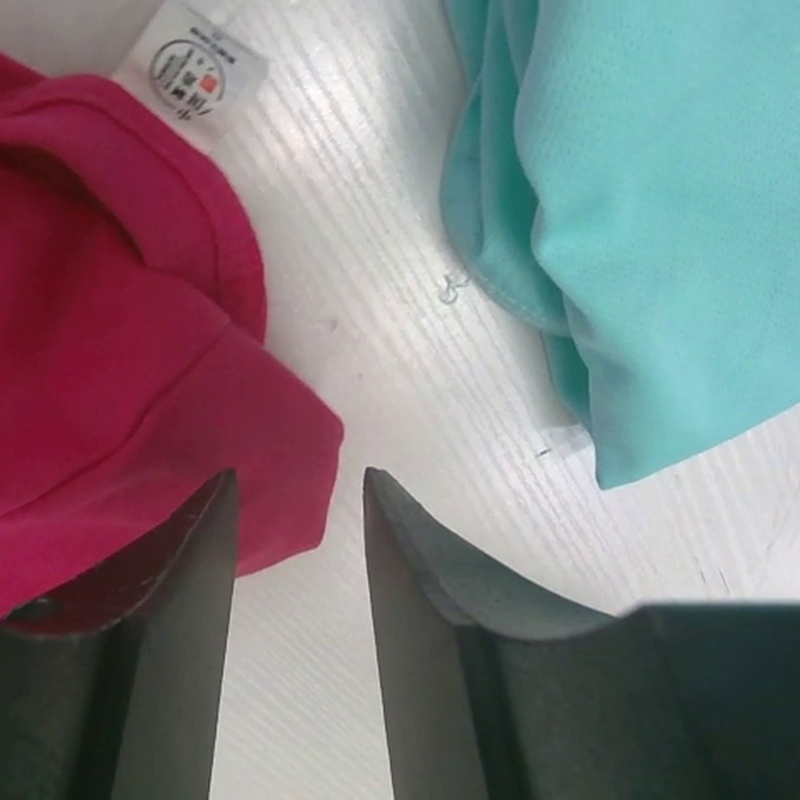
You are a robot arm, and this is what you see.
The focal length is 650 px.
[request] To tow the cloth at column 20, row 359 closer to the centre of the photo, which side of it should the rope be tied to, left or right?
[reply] right
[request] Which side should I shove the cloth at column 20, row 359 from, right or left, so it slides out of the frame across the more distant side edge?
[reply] left
